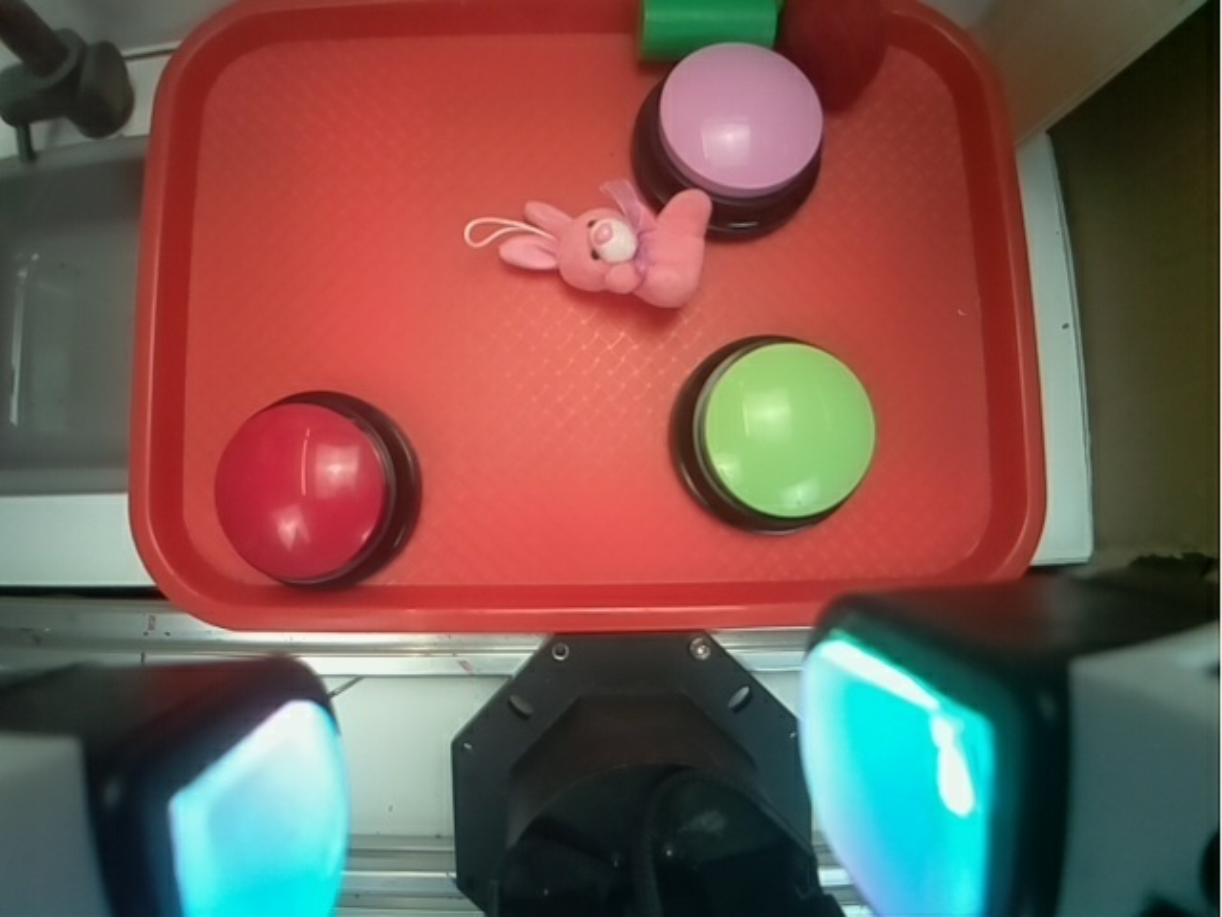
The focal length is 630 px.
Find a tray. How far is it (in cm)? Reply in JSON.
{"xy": [380, 325], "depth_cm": 28.5}
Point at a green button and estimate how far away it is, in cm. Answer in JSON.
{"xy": [783, 432], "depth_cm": 25.2}
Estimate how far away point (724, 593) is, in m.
0.278
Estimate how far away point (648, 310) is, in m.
0.288
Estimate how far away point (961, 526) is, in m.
0.289
